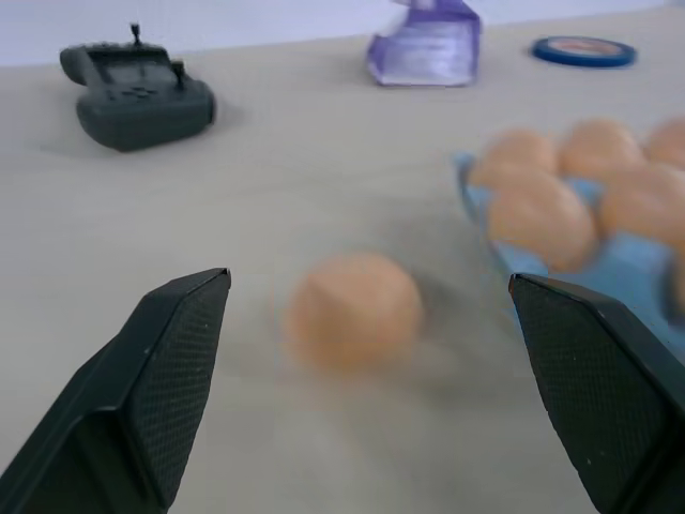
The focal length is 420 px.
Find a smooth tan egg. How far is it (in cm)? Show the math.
Position in the image: (600, 149)
Edge pixels: (560, 166), (632, 134)
Apparent size = √((632 - 560)² + (166 - 134)²) = 79 px
Real size ≈ 3.9 cm
Distance from the camera = focal length · real size / apparent size = 420 · 3.9 / 79 = 20.7 cm
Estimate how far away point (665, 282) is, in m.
0.143
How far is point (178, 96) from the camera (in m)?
0.320
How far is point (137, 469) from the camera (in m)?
0.060
